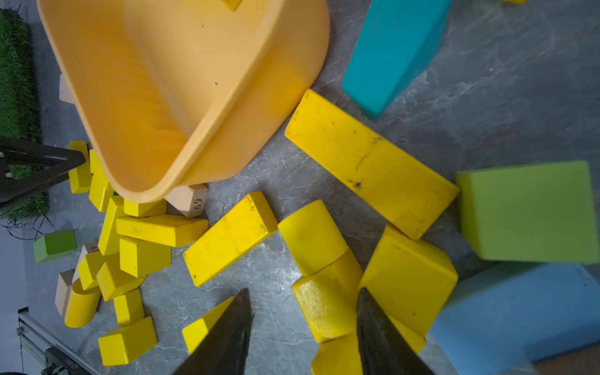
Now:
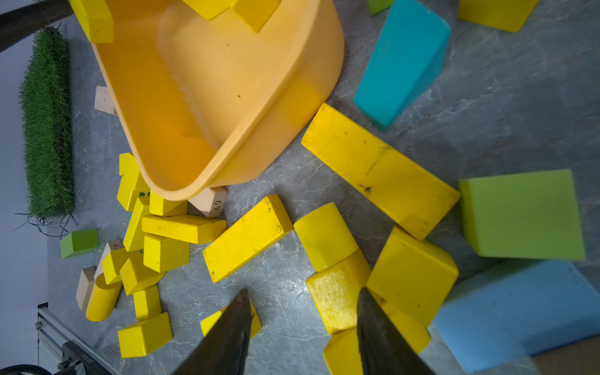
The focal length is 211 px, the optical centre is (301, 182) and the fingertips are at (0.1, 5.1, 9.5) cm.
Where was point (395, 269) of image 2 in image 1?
[388, 273]
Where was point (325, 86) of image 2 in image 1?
[309, 70]
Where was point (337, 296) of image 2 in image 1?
[326, 302]
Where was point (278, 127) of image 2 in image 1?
[256, 116]
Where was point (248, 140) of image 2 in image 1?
[220, 132]
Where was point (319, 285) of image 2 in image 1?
[306, 291]
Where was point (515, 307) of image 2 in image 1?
[517, 311]
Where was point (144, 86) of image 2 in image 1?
[108, 72]
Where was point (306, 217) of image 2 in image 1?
[292, 216]
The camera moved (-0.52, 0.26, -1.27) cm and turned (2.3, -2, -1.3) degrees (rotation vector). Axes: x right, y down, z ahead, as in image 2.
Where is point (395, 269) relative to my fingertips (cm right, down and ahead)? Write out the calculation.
Same point in image 1: (388, 273)
Lens distortion: small
Without the rotation = (388, 273) rotated by (-2.3, 2, 1.3) degrees = (396, 287)
Parallax in y = 287 - 269 = 18 px
Pixels from centre = 287 - 182 = 105 px
Depth = (focal length * move down - pixels from centre * move ahead) / parallax = (211 * 0.26 - 105 * (-1.27)) / 18 = (54.86 - (-133.35)) / 18 = 188.21 / 18 = 10.5 cm
Right of the camera: about 4.6 cm
Down from the camera: about 4.0 cm
Offset = (right, down, depth) - fingertips = (4.6, 4.0, 10.5) - (0.1, 5.1, 9.5) = (4.5, -1.1, 1.0) cm
Is that point where the fingertips would close? maybe
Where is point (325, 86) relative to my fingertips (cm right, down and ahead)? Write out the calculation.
Same point in image 1: (309, 70)
Lens distortion: small
Without the rotation = (309, 70) rotated by (-2.3, 2, 1.3) degrees = (319, 81)
Parallax in x = 319 - 325 = -6 px, too small to triangulate
Estimated depth: about 12.7 cm
Right of the camera: about 1.4 cm
Down from the camera: about -5.4 cm
Offset = (right, down, depth) - fingertips = (1.4, -5.4, 12.7) - (0.1, 5.1, 9.5) = (1.3, -10.5, 3.2) cm
Is that point where the fingertips would close? no
